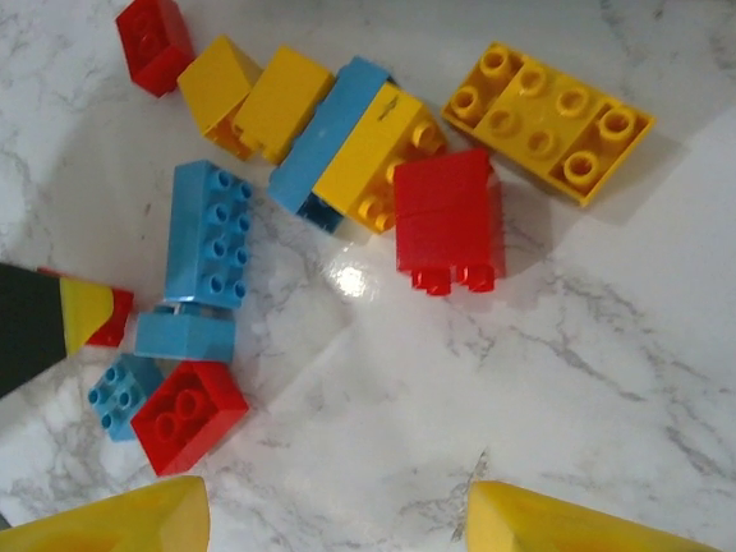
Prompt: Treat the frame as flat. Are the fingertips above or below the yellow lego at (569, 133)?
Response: Below.

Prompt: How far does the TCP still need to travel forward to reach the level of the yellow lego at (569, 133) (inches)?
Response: 4.0 in.

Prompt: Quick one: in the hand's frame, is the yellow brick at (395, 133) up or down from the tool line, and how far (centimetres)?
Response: Up: 5.5 cm.

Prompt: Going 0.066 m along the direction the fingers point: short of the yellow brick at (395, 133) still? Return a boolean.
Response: True

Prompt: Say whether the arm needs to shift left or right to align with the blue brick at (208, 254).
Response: Left.

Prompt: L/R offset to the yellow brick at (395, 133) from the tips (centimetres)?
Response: Right: 2.0 cm.

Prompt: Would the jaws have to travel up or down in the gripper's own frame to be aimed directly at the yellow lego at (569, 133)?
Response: Up.

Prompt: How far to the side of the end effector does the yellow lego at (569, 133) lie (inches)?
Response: Right: 2.9 in.

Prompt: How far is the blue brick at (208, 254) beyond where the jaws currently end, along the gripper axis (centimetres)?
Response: 14.0 cm.

